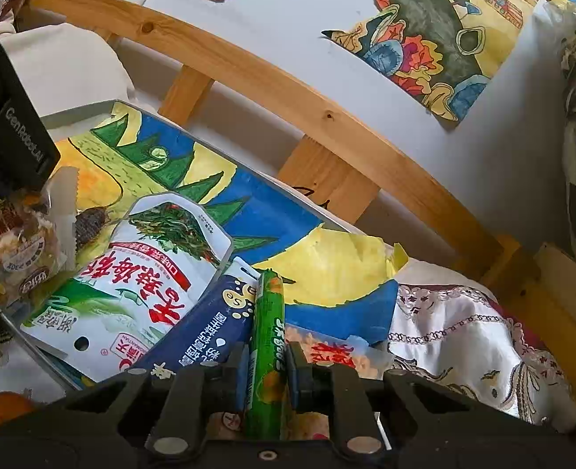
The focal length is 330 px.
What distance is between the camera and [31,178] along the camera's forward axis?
0.333 feet

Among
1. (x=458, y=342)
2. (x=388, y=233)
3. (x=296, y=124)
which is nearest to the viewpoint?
(x=458, y=342)

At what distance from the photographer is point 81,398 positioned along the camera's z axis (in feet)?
0.207

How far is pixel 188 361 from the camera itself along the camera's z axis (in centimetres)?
14.1

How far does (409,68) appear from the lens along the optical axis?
0.420 m

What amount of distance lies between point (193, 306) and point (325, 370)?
0.356 feet

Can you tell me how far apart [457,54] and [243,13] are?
323 mm

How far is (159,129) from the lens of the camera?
1.073 feet

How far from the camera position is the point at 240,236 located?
289 mm

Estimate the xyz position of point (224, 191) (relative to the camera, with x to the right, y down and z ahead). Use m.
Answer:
(-0.061, -0.043, 0.317)

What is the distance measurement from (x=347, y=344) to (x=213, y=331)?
0.254 ft

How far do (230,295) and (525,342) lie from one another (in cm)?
29.2

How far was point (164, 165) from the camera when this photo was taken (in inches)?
12.22

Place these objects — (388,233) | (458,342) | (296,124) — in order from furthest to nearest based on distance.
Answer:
(388,233) > (296,124) > (458,342)

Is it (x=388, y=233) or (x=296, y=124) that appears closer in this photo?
(x=296, y=124)

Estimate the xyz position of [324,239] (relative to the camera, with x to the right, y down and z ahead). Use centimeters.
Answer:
(3.4, 0.5, 31.4)

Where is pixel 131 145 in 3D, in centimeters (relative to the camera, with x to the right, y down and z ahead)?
(-16.2, -9.7, 31.3)

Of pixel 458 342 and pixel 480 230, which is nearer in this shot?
pixel 458 342

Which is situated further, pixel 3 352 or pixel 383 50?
pixel 383 50

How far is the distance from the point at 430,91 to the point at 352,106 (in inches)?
4.88

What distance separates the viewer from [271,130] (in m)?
0.421

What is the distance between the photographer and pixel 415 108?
0.437 metres

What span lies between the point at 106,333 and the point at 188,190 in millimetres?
188
